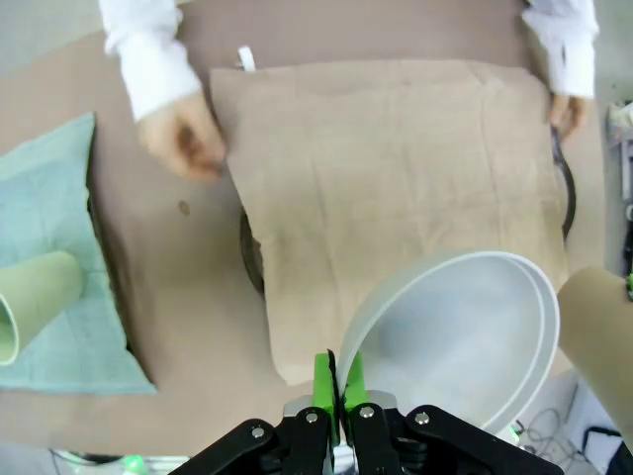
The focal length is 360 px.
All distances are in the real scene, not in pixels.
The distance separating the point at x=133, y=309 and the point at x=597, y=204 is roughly 26.8 in.
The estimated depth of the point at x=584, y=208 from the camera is 17.0 in.
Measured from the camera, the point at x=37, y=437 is 15.2 in away.
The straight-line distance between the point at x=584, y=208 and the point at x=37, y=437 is 36.3 in.
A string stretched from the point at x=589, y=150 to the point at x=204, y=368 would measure 24.8 in.
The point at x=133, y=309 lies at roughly 15.1 in from the camera.
